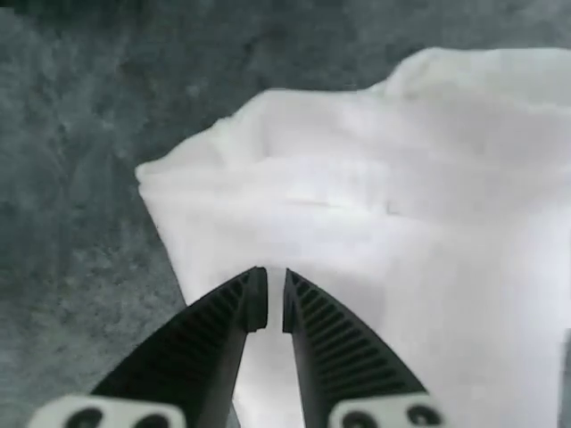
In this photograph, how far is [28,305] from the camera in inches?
5.54

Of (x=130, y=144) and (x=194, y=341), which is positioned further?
(x=130, y=144)

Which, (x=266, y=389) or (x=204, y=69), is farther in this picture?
(x=266, y=389)

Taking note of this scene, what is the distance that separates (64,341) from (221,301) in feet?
0.248

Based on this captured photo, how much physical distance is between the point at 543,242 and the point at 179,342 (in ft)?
0.429

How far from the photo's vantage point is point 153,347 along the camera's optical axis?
0.092 metres

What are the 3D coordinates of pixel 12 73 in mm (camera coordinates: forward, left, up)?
(115, 80, 40)

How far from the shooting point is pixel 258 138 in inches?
4.71

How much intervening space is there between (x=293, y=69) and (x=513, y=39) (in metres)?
0.067

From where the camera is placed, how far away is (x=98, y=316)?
0.144 metres

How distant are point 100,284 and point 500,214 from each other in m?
0.142

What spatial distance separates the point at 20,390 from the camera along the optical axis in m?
0.152

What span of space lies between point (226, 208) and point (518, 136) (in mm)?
98

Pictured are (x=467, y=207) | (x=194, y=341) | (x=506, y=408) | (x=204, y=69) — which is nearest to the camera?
(x=194, y=341)

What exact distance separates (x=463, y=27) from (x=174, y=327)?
117mm

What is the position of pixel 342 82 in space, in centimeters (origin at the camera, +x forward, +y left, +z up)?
(12.2, -1.5, 4.0)

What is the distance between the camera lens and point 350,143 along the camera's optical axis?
122 mm

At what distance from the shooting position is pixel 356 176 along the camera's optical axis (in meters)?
0.125

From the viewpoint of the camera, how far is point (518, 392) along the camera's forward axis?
0.172 meters

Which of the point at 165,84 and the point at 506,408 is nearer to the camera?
the point at 165,84

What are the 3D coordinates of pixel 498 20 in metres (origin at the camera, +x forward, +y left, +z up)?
(0.119, -0.060, 0.058)

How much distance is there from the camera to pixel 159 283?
142 mm

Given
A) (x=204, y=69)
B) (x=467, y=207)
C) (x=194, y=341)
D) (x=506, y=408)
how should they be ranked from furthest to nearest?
(x=506, y=408) > (x=467, y=207) > (x=204, y=69) > (x=194, y=341)
